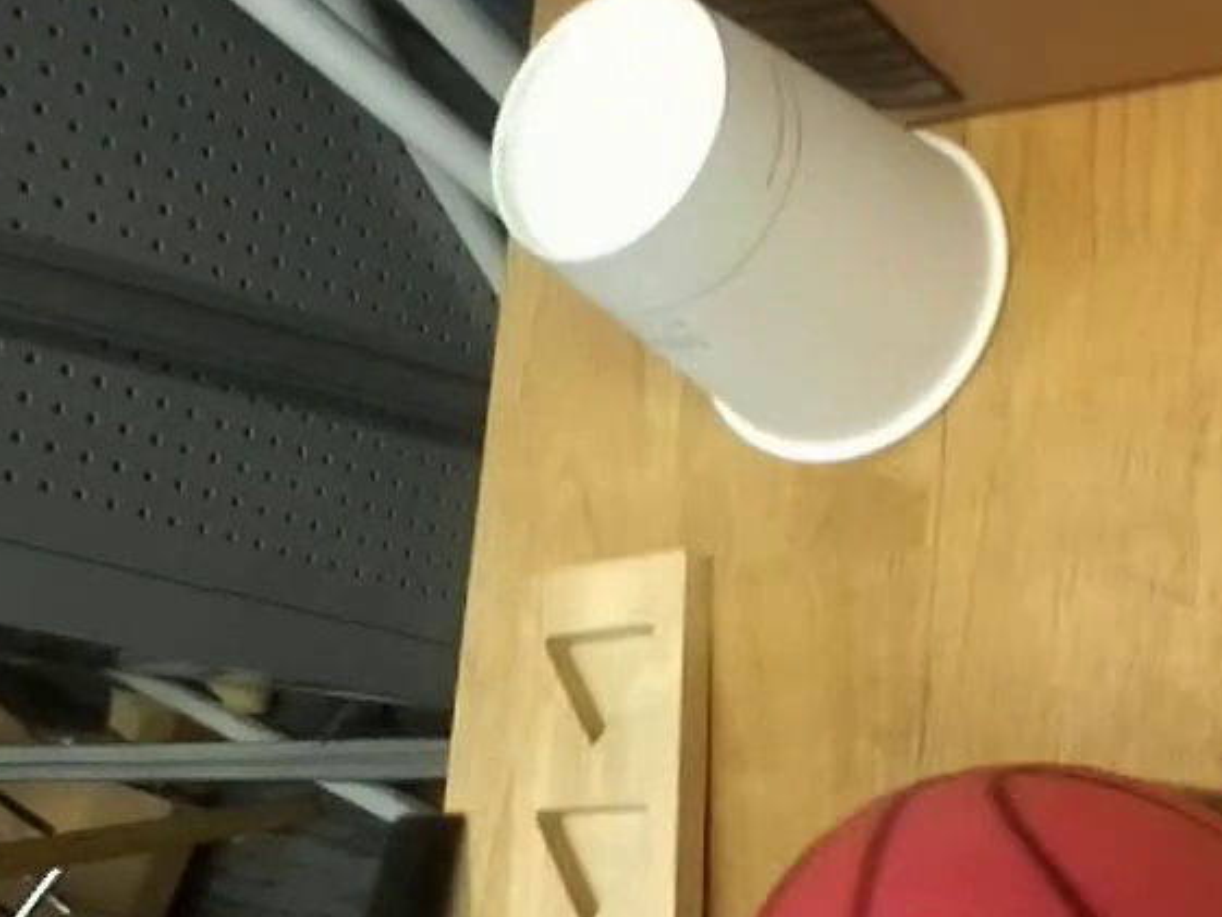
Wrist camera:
> I'm about to grab the white cup at (772, 227). How wide is it? Report lengths in m. Return JSON.
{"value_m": 0.068}
